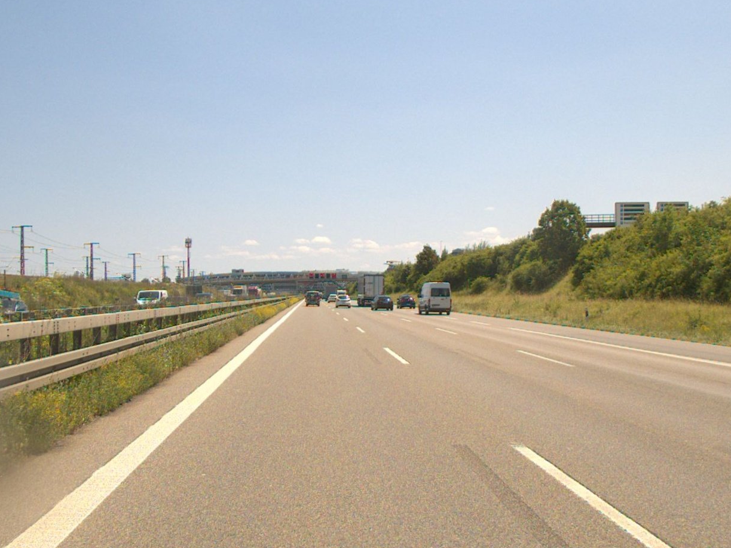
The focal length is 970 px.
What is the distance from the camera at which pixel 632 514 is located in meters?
6.89

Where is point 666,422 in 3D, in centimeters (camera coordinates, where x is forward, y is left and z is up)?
(1190, -367, -173)

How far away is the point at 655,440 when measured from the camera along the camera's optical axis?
1043 cm

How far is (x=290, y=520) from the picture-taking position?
652cm

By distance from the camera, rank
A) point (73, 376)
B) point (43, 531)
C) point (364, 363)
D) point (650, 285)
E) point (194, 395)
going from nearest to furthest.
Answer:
point (43, 531) < point (73, 376) < point (194, 395) < point (364, 363) < point (650, 285)

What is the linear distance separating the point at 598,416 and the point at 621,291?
52.8 meters

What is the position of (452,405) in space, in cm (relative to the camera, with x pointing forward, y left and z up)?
(1350, -122, -175)

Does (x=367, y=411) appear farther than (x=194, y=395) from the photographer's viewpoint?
No

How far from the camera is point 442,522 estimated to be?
6.52 metres

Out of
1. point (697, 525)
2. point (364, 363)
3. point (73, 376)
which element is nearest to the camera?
point (697, 525)

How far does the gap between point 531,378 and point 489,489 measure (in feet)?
34.7

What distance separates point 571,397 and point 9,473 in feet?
30.0

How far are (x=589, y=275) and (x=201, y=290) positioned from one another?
165 ft

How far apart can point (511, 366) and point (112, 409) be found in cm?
1053

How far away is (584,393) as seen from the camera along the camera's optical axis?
15287 mm

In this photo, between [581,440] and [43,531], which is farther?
[581,440]

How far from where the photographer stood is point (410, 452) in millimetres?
9543

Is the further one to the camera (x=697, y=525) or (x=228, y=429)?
(x=228, y=429)

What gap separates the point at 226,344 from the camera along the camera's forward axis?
1111 inches

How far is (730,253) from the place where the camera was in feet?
167

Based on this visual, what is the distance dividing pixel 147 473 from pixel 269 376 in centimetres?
961

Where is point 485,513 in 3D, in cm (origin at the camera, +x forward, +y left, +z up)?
(685, -85, -161)

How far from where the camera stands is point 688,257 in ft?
190
